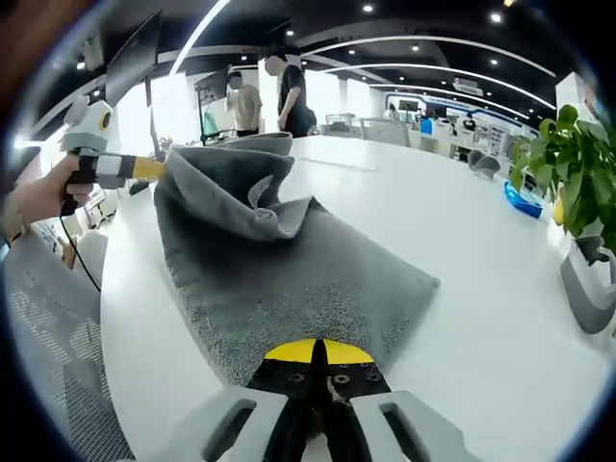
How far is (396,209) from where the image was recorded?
288 millimetres

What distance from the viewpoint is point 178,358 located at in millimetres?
105

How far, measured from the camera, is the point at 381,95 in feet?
16.213

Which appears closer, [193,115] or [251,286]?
[251,286]

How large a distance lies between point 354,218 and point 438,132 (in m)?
3.063

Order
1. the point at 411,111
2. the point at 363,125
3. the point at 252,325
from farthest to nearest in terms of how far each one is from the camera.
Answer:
the point at 411,111 > the point at 363,125 > the point at 252,325

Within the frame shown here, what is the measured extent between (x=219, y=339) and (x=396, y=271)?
0.457 ft

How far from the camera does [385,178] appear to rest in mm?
418

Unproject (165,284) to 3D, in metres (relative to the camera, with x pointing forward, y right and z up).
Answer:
(0.166, -0.156, -0.042)

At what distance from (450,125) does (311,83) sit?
353.9 centimetres

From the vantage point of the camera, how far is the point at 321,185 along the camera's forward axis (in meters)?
0.378

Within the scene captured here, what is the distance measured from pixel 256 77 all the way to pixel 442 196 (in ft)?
15.331

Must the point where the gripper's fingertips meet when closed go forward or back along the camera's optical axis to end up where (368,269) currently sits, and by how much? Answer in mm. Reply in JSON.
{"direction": "forward", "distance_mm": 26}

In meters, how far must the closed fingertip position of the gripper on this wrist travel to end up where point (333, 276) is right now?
0.039

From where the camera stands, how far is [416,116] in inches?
157.29

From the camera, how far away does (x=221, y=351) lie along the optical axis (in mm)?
106

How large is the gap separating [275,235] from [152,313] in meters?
0.145

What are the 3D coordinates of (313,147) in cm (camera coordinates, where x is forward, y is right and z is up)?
(79.1, -0.8, 40.6)

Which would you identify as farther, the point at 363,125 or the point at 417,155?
the point at 363,125

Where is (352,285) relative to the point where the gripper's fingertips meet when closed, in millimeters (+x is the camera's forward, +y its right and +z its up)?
(16, 16, 25)

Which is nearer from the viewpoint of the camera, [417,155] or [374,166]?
[374,166]

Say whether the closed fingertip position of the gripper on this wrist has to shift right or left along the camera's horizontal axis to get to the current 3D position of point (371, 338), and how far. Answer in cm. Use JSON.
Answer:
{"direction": "right", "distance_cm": 2.3}

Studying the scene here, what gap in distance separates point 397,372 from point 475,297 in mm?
110

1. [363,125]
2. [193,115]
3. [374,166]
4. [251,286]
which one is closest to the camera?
[251,286]

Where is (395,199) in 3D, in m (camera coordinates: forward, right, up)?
(0.318, 0.134, 0.074)

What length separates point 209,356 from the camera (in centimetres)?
10.5

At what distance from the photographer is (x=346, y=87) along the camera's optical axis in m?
4.554
